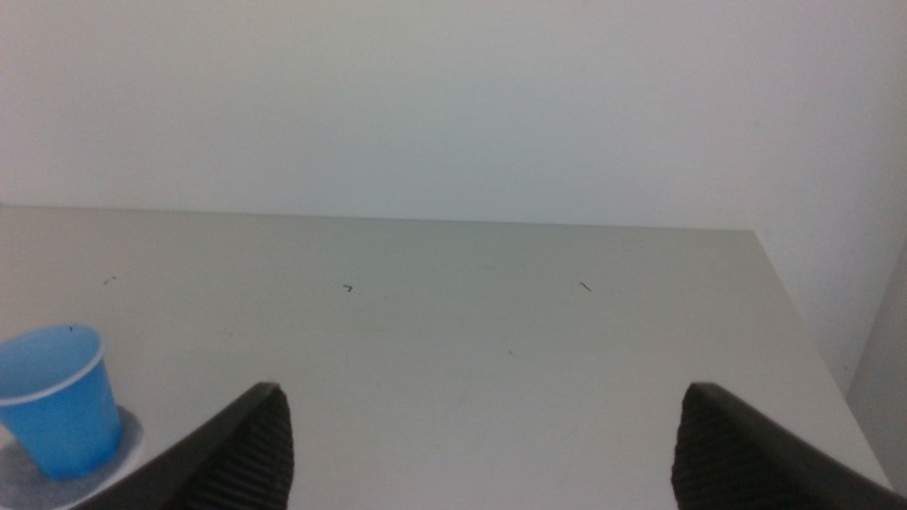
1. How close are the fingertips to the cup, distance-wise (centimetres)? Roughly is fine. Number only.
34
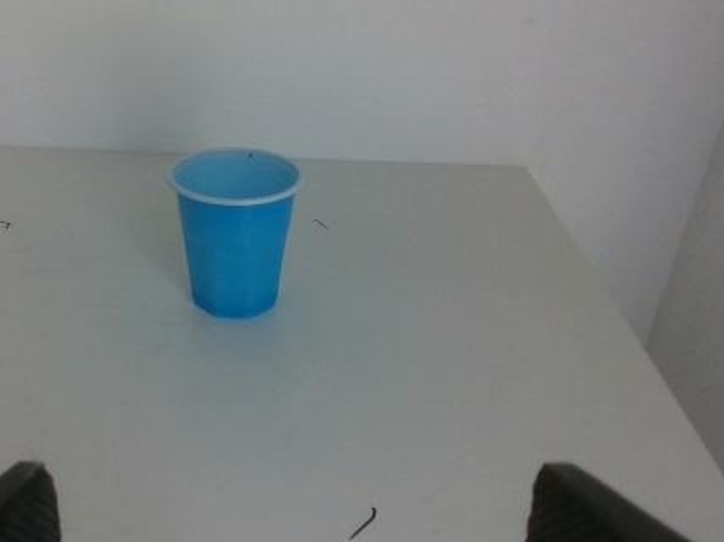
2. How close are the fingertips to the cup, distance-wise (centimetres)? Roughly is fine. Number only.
28
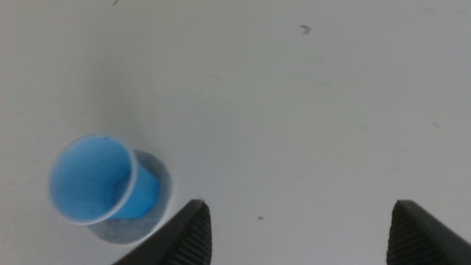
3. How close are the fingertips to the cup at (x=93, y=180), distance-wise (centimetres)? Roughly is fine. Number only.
29
